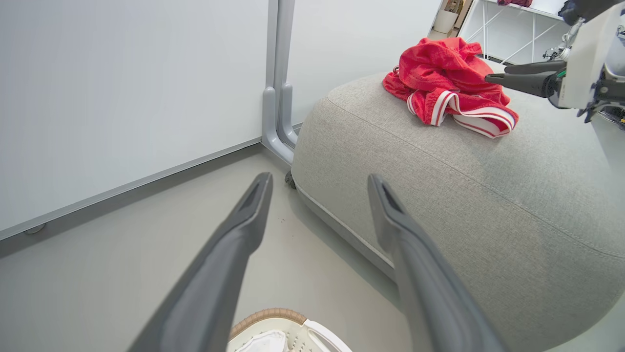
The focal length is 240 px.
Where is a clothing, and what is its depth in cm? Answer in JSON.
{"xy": [439, 68], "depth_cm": 36.9}
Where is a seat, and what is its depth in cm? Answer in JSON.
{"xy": [439, 195], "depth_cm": 34.7}
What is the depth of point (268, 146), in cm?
74.6
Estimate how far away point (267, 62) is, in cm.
63.3
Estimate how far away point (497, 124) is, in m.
0.360
